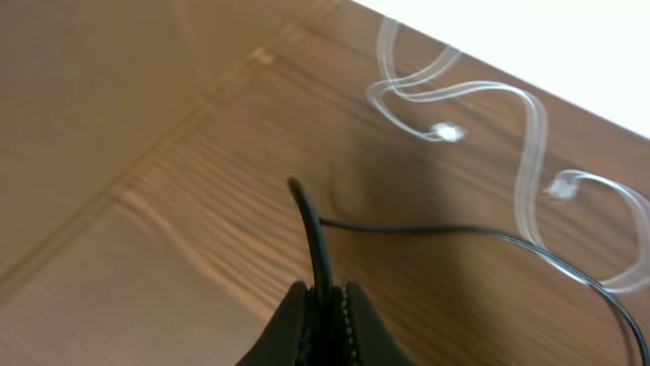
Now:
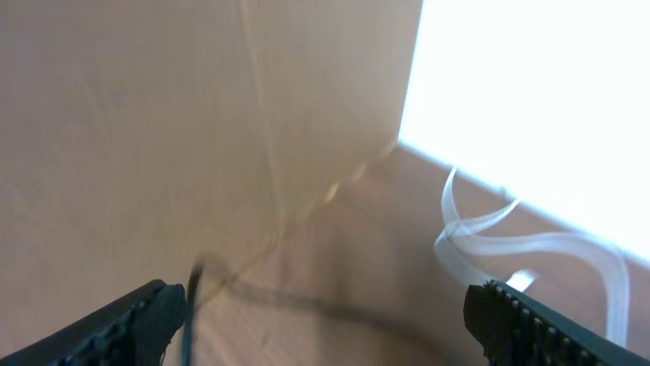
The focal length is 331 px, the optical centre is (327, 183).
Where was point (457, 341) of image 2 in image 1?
[387, 188]
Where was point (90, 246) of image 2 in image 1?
out of view
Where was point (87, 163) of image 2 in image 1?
out of view
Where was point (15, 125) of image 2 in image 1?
out of view
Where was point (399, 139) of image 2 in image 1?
out of view
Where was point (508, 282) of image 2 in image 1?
[438, 133]
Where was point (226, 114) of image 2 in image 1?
out of view
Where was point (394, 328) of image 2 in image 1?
[328, 183]
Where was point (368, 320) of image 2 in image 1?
[302, 179]
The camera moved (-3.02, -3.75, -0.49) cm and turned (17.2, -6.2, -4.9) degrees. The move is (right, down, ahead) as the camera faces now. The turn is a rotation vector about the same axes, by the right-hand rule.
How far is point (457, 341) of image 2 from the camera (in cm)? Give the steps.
Same point in image 1: (387, 188)
Lens distortion: small
Without the rotation = (387, 188) rotated by (-17.2, 6.2, 4.9) degrees = (424, 300)
Parallax in y = 300 − 341 = -41 px
Pixels from centre = 300 − 183 = 117 px
Depth = (focal length × move down − pixels from centre × move ahead) ÷ parallax = (331 × (-3.75) − 117 × (-0.49)) ÷ (-41) = (-1241.25 − (-57.33)) ÷ (-41) = -1183.92 ÷ (-41) = 28.9 cm
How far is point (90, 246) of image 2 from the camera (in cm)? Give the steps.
Same point in image 1: out of view, so can't triangulate
Depth by eye ≈ 20.1 cm
